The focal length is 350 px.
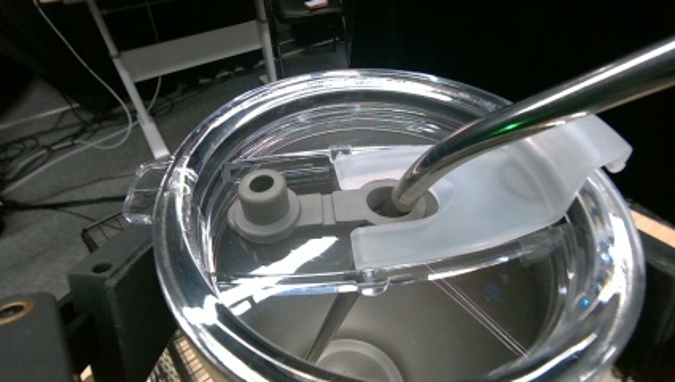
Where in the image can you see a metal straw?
(548, 101)

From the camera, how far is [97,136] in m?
1.817

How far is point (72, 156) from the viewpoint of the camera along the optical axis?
1.684 metres

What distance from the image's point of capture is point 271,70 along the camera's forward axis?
6.518ft

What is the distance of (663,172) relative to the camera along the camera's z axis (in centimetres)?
60.3

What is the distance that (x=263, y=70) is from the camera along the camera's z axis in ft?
7.546

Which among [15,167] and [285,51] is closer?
[15,167]

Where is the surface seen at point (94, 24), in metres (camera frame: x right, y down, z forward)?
(-1.137, -0.780, 1.603)

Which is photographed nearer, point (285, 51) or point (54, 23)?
point (54, 23)

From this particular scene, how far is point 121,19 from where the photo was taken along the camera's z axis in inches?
63.23

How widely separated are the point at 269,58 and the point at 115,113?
3.108 feet

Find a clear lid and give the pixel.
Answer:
(397, 261)

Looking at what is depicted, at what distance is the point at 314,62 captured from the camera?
232.6 centimetres

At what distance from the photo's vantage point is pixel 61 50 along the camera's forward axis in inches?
65.30

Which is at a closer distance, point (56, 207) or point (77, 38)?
point (56, 207)

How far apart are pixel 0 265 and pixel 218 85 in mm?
1408

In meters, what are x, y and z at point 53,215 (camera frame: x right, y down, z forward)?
(-1.156, 0.099, 1.393)

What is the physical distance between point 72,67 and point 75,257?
1062 mm

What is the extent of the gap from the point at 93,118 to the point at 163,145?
626mm
